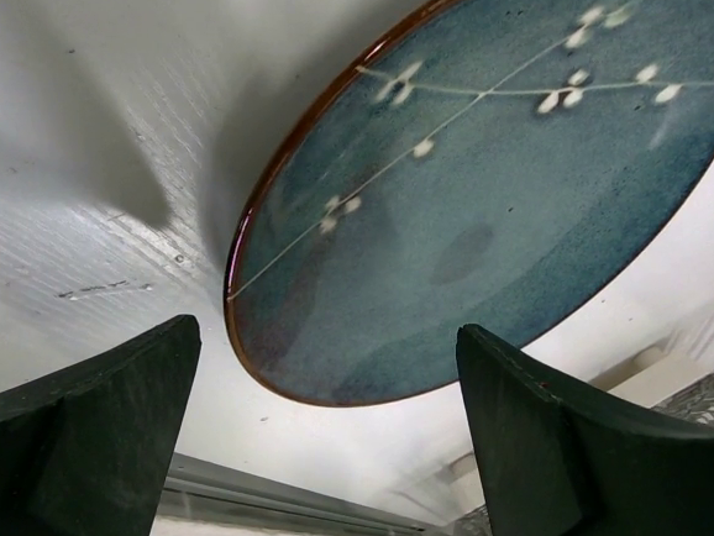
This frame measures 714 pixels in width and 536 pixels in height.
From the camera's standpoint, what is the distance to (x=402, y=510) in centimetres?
59.0

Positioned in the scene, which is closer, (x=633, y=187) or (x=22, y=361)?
(x=22, y=361)

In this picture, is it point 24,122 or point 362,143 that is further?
point 362,143

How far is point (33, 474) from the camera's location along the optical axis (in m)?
0.070

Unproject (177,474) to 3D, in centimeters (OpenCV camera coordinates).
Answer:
(-10.5, 12.1, 27.7)

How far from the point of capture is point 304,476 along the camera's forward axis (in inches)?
14.21

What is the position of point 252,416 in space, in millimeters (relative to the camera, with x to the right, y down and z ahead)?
(-57, 81, 261)

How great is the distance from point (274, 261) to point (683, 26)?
0.480 feet

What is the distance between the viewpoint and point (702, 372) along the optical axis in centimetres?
47.8

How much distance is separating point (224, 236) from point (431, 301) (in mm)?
109

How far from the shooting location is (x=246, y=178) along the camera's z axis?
0.489 ft

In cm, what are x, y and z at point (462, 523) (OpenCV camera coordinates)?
(10.8, 26.1, 49.2)

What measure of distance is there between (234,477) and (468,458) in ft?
0.962

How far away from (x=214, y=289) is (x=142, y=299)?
2.5 cm

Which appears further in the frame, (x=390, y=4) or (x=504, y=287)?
(x=504, y=287)

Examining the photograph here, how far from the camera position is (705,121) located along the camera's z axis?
0.193 meters

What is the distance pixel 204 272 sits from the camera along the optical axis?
0.169 meters

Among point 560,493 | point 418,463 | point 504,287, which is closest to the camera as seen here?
point 560,493

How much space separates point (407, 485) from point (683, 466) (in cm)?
50.6

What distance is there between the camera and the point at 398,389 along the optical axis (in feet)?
0.827

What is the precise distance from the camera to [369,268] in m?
0.193

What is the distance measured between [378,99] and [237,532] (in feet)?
1.203

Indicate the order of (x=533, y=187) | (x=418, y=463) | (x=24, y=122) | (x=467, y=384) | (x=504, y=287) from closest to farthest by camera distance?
(x=24, y=122) < (x=467, y=384) < (x=533, y=187) < (x=504, y=287) < (x=418, y=463)
